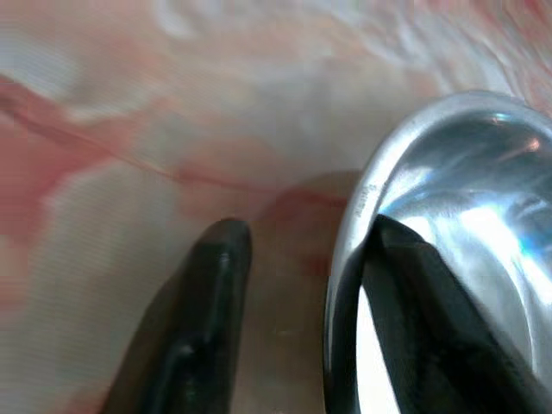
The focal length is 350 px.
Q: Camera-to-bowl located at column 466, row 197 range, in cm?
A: 15.9 centimeters
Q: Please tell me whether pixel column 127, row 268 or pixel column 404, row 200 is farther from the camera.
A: pixel column 404, row 200
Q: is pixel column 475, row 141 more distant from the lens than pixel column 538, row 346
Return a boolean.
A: false
